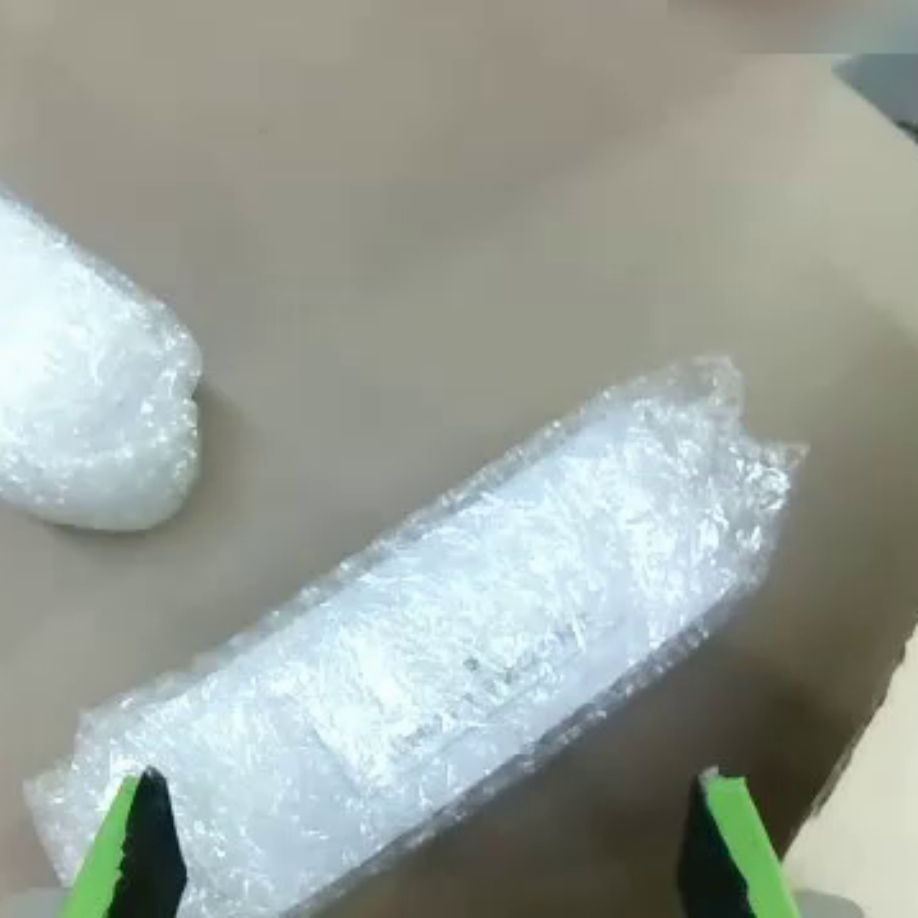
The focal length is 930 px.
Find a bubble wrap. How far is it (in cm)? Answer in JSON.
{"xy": [459, 650], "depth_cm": 17.5}
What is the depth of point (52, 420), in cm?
18.1
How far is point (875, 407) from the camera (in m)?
0.281
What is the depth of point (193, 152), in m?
0.273
